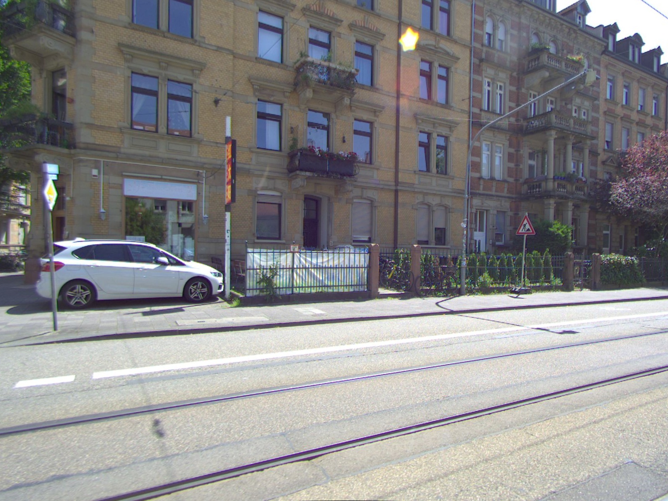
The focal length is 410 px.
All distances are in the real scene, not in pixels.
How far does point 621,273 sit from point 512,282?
7626 mm

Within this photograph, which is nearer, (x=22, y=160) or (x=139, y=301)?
(x=139, y=301)

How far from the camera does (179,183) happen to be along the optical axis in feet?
51.7

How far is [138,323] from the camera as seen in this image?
25.7 feet

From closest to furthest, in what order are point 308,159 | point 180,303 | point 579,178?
point 180,303
point 308,159
point 579,178

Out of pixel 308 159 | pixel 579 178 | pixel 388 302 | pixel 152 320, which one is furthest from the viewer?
pixel 579 178

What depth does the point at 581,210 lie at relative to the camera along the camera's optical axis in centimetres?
2463

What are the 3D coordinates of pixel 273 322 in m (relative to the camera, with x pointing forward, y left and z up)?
(8.64, 1.26, -1.43)

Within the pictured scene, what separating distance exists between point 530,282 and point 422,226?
6.57m

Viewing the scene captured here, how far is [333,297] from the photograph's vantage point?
12.0 m

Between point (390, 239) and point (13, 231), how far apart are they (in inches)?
1416

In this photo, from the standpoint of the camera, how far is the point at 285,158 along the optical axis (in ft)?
58.6

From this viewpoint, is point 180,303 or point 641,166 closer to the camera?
point 180,303

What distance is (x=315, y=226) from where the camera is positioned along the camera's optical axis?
1994 centimetres

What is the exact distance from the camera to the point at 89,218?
14446 mm

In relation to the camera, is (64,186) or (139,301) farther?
(64,186)

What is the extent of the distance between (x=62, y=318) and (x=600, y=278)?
20408 mm

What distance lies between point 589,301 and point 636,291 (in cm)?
491

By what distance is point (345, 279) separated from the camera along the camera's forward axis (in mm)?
12442

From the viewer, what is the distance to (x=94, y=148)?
14329mm

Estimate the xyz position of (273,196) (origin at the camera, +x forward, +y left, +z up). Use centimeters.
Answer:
(1783, 258, 223)

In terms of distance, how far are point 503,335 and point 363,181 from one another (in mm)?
13246

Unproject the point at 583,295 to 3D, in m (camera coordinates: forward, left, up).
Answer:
(14.41, -8.95, -1.56)
